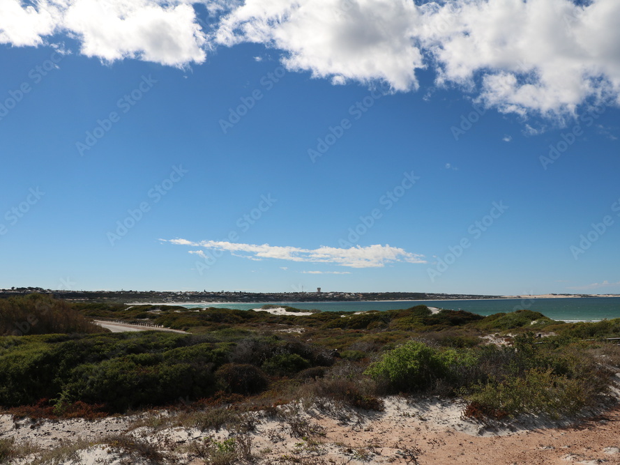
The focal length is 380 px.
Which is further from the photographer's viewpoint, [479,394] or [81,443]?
[479,394]

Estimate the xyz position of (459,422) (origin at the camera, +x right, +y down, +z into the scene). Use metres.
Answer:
(3.55, 4.52, 9.08)

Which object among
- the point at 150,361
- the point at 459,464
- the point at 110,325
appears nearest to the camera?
the point at 459,464

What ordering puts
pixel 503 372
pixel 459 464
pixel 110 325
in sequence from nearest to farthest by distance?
pixel 459 464 → pixel 503 372 → pixel 110 325

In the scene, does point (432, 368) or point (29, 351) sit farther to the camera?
point (29, 351)

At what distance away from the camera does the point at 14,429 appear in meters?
10.5

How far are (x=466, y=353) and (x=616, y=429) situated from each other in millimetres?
4664

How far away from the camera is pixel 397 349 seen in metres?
12.4

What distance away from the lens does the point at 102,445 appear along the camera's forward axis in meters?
7.47

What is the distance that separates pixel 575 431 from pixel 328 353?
39.4 feet

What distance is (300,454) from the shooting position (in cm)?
742

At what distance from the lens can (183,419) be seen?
973cm

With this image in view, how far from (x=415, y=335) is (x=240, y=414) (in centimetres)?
2008

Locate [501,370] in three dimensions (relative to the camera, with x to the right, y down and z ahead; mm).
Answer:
(5731, 4174, 11544)

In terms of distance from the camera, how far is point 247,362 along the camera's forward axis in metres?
16.4

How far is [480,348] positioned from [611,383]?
3686 millimetres

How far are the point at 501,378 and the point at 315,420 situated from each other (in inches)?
225

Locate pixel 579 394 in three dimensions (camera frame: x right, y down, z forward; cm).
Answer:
(661, 400, 950)

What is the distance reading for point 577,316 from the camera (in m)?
68.7

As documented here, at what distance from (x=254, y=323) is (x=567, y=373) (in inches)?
1610

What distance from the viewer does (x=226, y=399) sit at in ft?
42.5

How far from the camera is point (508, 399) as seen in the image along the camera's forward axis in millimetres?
9394

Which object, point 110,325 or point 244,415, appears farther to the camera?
point 110,325
